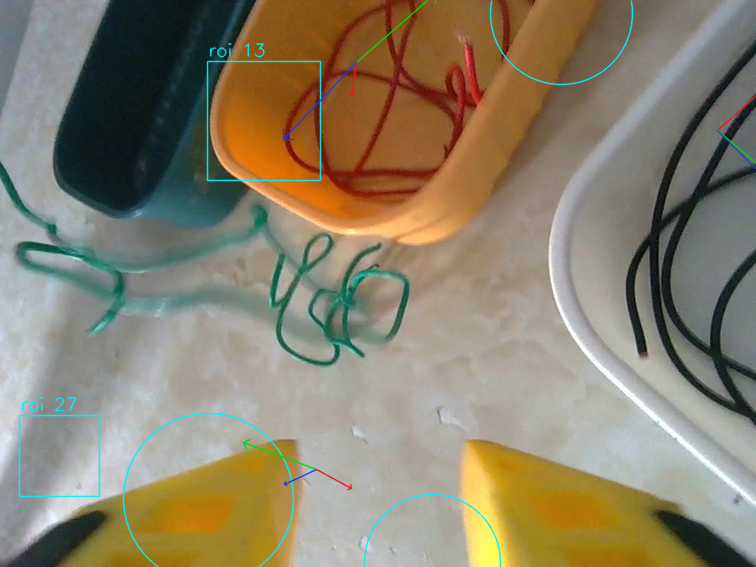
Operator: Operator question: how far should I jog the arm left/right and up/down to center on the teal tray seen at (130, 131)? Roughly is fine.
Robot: 200 millimeters to the left, then 24 millimeters up.
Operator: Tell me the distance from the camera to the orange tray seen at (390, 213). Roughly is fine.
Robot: 186 millimeters.
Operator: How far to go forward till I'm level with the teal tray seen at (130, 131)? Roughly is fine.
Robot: 325 millimeters.
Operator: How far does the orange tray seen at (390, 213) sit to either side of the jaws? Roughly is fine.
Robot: 5 millimeters to the right.
